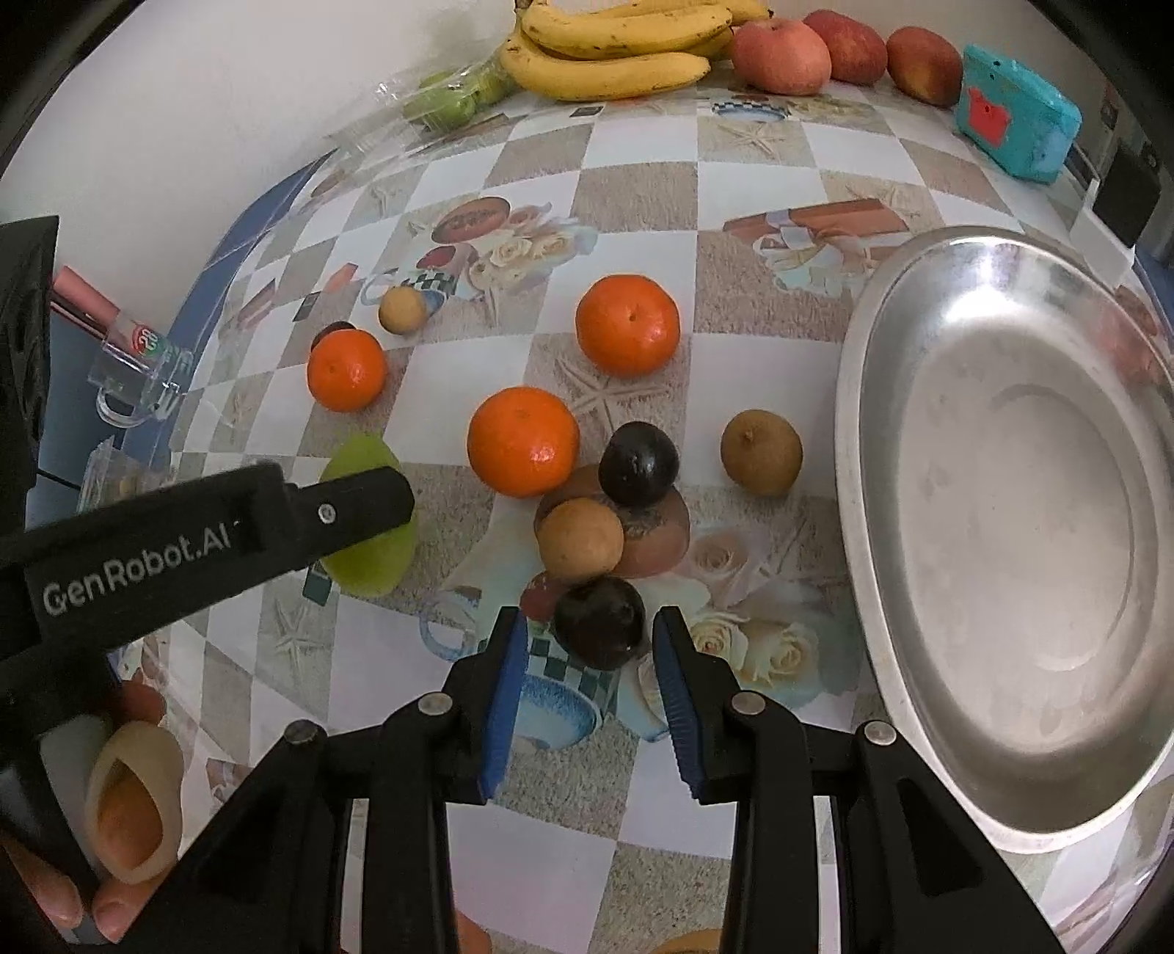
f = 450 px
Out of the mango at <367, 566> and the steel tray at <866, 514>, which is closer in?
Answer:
That would be the steel tray.
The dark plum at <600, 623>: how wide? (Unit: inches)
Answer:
1.1 in or so.
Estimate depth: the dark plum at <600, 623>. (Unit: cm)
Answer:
I'd estimate 12.3 cm.
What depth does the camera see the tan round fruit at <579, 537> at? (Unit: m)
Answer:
About 0.130 m.
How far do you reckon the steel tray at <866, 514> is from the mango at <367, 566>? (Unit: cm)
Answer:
14.6 cm
